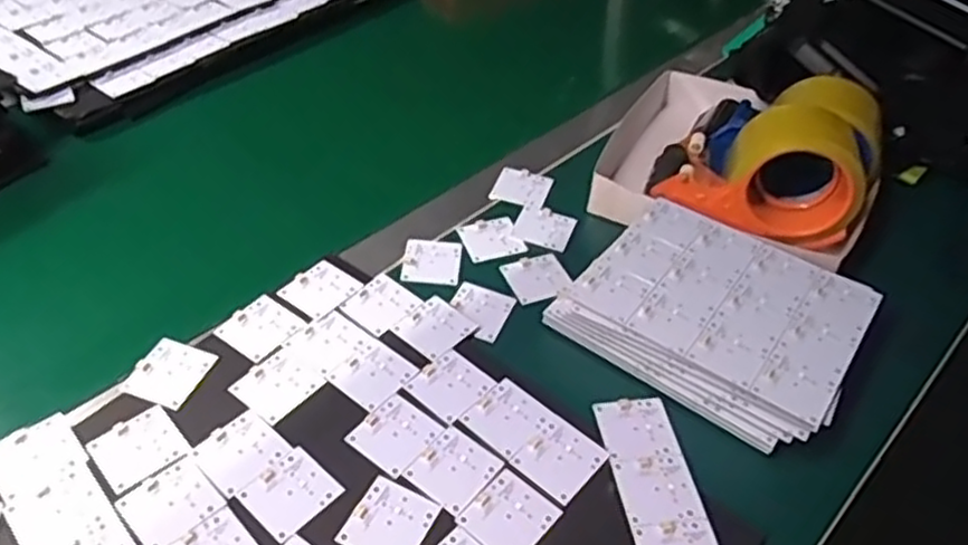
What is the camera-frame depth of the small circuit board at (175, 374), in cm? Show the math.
Edge pixels: (121, 390), (218, 357)
Real span parallel to the image plane ≈ 6.9 cm
Span in the image = √((218 - 121)² + (390 - 357)²) = 102 px
Focal length ≈ 780 px
Depth = focal length × real span / span in the image = 780 × 6.9 / 102 = 52.8 cm
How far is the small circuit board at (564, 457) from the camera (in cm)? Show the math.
Edge pixels: (533, 434), (586, 482)
Real span parallel to the image plane ≈ 4.5 cm
Span in the image = √((586 - 533)² + (482 - 434)²) = 72 px
Depth = focal length × real span / span in the image = 780 × 4.5 / 72 = 48.8 cm
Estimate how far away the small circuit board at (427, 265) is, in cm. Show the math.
Edge pixels: (401, 259), (460, 265)
Real span parallel to the image plane ≈ 4.8 cm
Span in the image = √((460 - 401)² + (265 - 259)²) = 59 px
Depth = focal length × real span / span in the image = 780 × 4.8 / 59 = 63.5 cm
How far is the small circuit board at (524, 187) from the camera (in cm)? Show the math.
Edge pixels: (495, 182), (548, 193)
Real span parallel to the image plane ≈ 4.9 cm
Span in the image = √((548 - 495)² + (193 - 182)²) = 54 px
Depth = focal length × real span / span in the image = 780 × 4.9 / 54 = 70.8 cm
